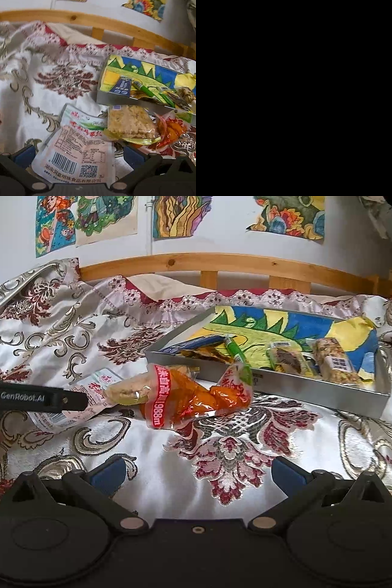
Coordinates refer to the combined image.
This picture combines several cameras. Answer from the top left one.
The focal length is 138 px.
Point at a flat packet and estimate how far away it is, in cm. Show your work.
Location: (76, 148)
Opposite edges: (47, 138), (114, 166)
Apparent size = √((114 - 47)² + (166 - 138)²) = 73 px
Physical size ≈ 9.1 cm
Distance from the camera = focal length · physical size / apparent size = 138 · 9.1 / 73 = 17.2 cm
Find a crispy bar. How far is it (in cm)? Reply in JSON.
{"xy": [129, 123], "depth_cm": 19.8}
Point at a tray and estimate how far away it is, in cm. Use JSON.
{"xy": [149, 104], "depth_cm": 25.3}
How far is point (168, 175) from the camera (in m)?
0.060
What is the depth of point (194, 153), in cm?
17.0
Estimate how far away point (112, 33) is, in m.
0.492
